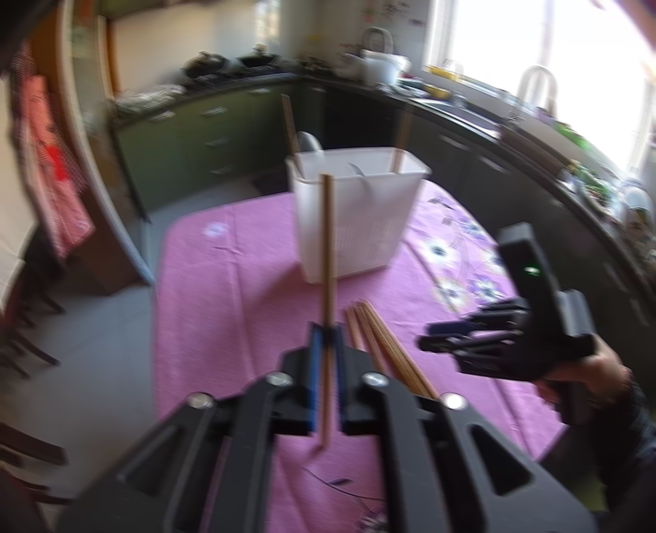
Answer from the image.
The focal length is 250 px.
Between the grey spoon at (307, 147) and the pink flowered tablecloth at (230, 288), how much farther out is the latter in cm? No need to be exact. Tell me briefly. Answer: Approximately 8 cm.
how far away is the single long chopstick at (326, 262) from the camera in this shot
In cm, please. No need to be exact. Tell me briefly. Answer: Depth: 12 cm.
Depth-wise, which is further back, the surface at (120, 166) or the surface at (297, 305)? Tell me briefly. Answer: The surface at (120, 166), I'd say.
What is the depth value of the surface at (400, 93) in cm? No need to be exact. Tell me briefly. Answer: Somewhere near 99 cm.
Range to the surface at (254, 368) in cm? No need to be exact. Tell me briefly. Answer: Maybe 26 cm.
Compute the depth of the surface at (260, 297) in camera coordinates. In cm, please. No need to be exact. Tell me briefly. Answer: The surface at (260, 297) sits about 32 cm away.
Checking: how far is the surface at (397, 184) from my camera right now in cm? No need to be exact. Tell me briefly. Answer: It's about 24 cm away.
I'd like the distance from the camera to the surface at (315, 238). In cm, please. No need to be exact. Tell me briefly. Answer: Estimated at 27 cm.
